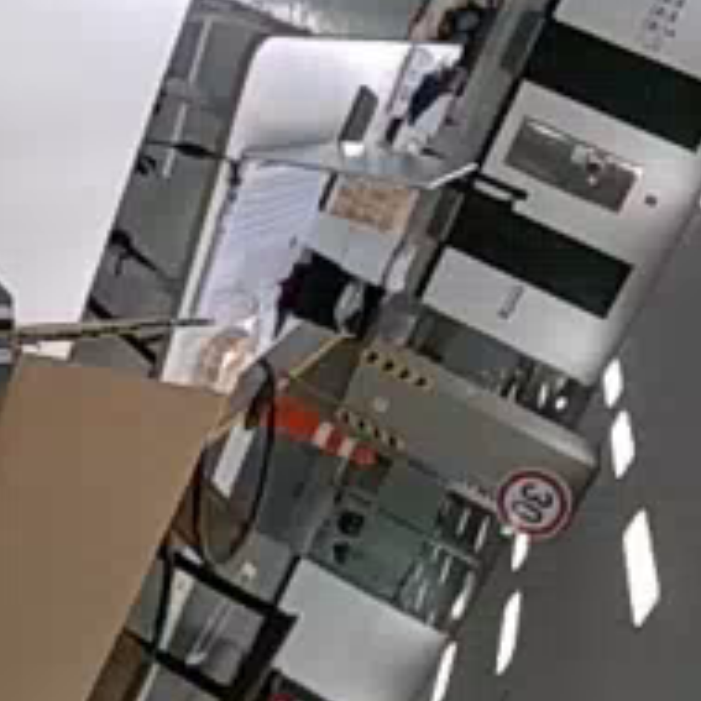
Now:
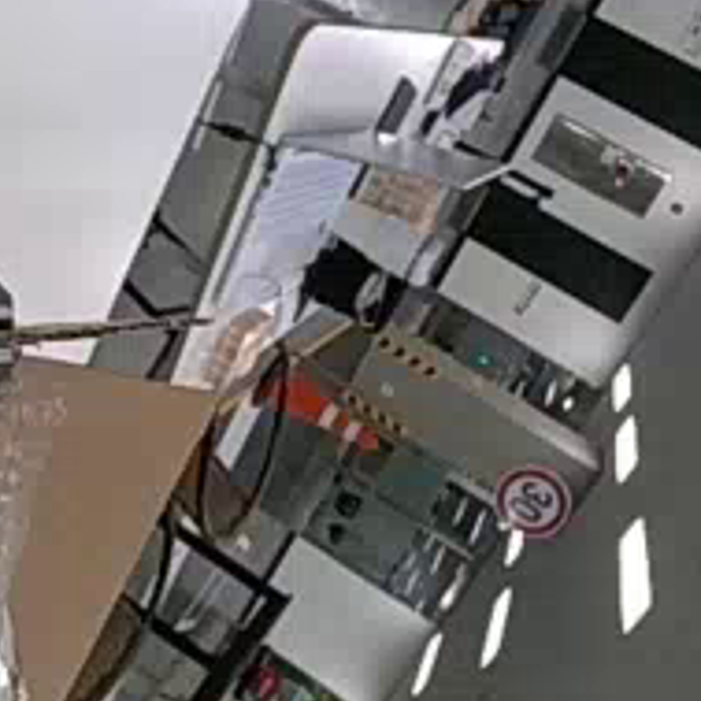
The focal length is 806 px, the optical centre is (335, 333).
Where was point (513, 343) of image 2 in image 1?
[501, 347]
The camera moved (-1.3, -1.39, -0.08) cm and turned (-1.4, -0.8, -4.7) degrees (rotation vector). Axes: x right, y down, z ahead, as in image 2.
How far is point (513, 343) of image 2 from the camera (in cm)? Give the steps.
Same point in image 1: (501, 347)
Lens distortion: small
Corrected for the turn = (501, 347) rotated by (1.4, 0.8, 4.7) degrees = (512, 341)
Parallax in y = 341 - 343 = -2 px, too small to triangulate
Depth ≈ 874.7 cm
